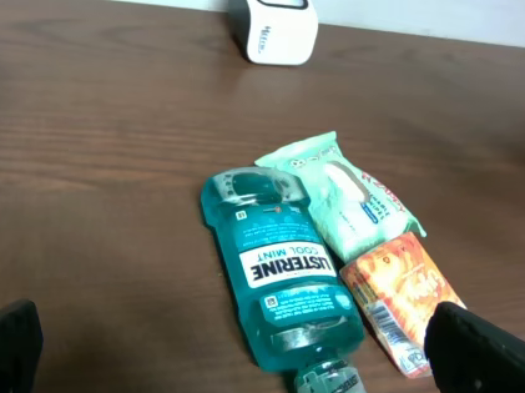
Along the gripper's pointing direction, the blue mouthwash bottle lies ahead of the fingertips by 0.089 m.
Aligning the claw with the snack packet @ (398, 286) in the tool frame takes 0.099 m right and 0.087 m down.
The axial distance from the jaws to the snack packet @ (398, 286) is 0.116 m.
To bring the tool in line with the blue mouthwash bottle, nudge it right.
